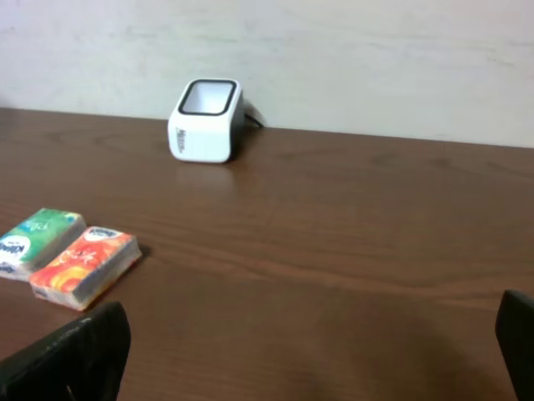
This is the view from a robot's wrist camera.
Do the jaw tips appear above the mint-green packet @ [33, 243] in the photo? Nope.
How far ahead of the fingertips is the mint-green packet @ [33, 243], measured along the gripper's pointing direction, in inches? Roughly 7.8 in ahead of the tips.
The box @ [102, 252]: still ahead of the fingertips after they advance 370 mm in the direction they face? nope
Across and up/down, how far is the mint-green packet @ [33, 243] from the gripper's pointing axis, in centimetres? Shift 24.3 cm left and 9.6 cm down.
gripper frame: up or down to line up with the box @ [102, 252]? You'd move down.
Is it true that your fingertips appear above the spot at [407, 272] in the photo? Nope.
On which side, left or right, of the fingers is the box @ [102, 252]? The answer is left.
